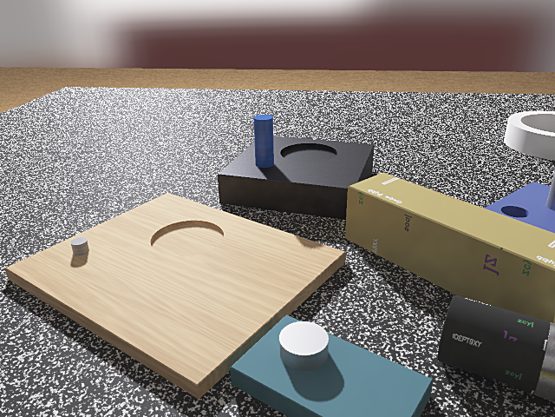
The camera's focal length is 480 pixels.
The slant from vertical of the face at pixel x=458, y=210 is 90°.
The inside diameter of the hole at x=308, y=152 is 5.1 cm.
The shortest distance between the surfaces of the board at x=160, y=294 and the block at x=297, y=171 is 2.1 cm.
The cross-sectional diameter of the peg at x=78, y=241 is 1.0 cm.
